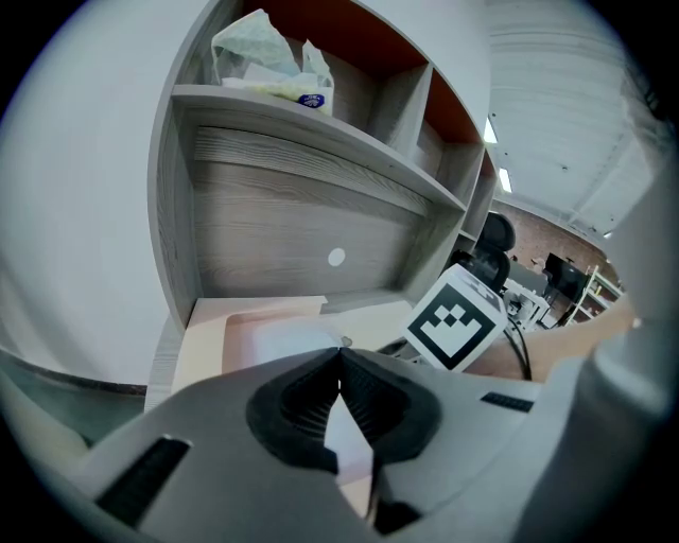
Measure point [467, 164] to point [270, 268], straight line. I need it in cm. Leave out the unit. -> 60.9
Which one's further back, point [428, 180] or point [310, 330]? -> point [310, 330]
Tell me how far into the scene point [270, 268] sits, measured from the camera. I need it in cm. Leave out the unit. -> 32.7
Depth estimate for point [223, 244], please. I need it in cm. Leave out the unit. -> 25.6
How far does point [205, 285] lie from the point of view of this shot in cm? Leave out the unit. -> 26.8
